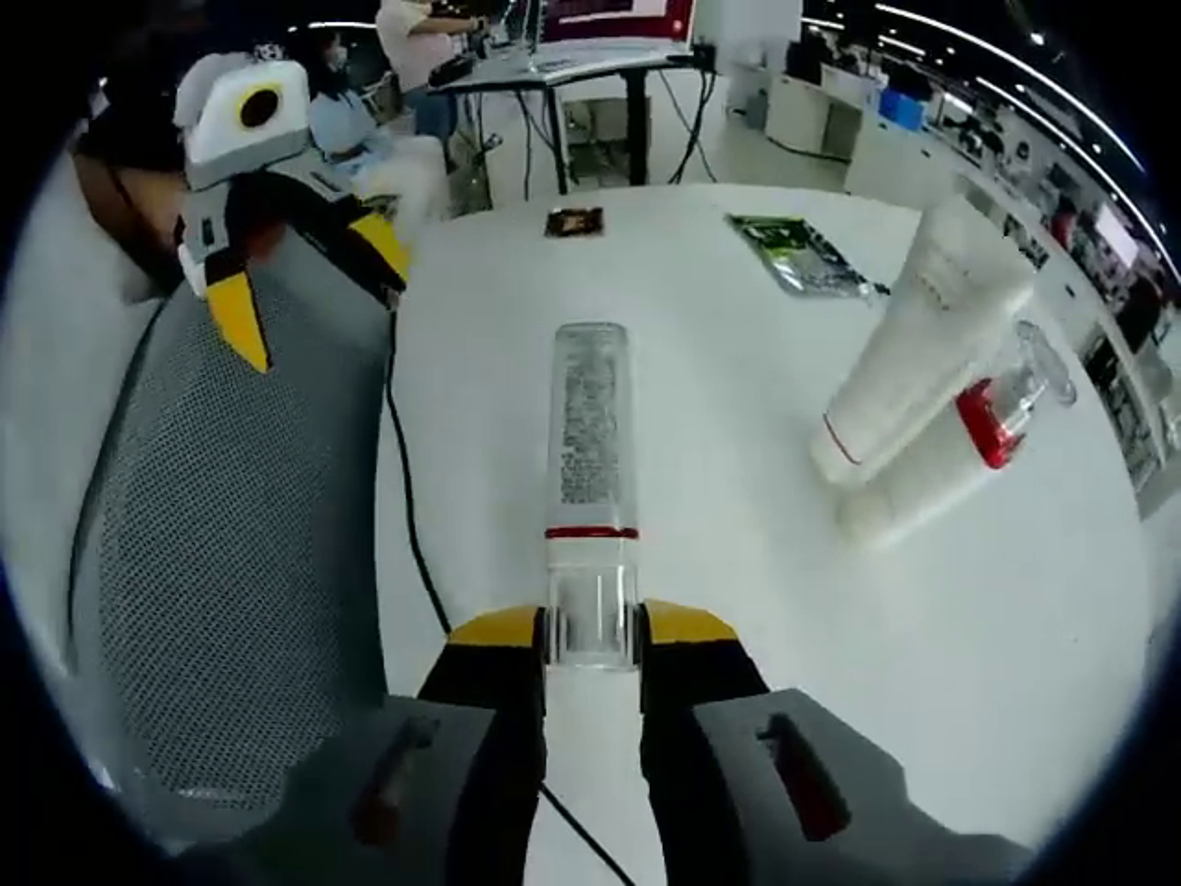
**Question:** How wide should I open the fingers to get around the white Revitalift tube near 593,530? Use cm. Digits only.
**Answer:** 2.6

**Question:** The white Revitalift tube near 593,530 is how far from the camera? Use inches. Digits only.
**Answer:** 4.3

